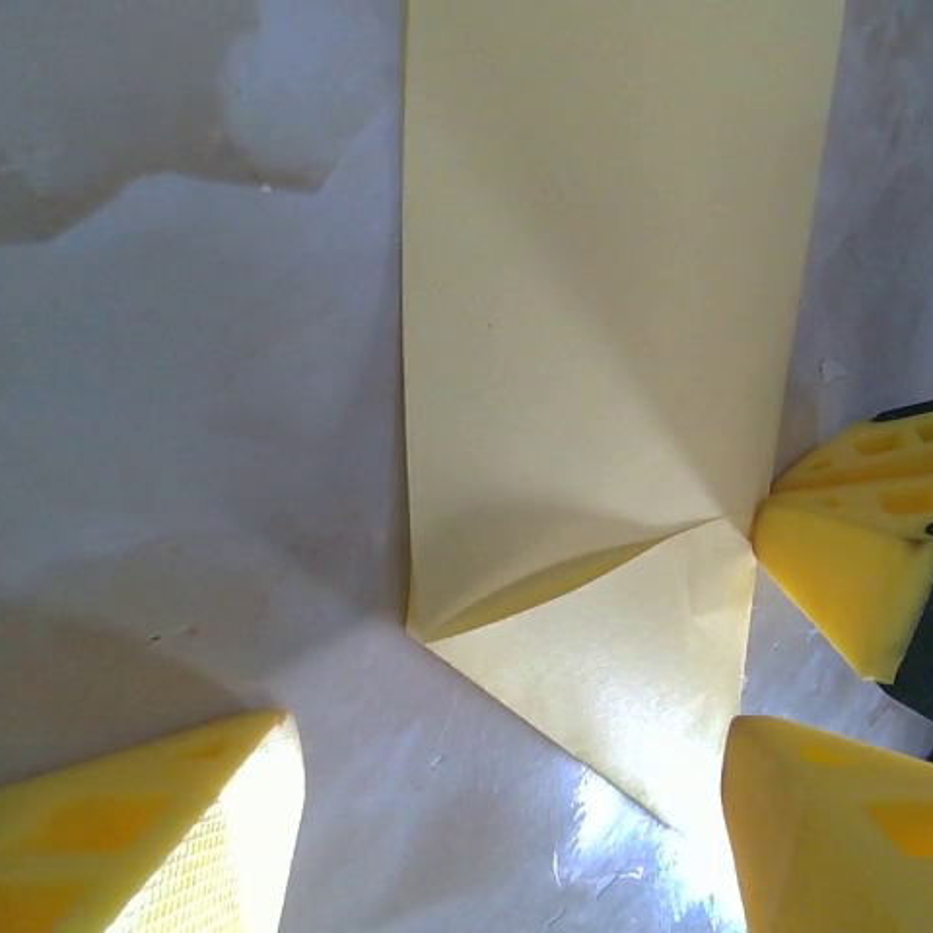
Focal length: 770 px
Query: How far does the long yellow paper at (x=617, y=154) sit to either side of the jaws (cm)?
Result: 1.5 cm to the right
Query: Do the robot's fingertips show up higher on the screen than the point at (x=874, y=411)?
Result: no
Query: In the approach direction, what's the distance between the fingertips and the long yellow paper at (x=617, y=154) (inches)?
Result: 1.9 in
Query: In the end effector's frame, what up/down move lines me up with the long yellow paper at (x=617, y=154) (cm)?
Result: 6.5 cm up
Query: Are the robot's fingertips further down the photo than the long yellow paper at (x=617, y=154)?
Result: yes
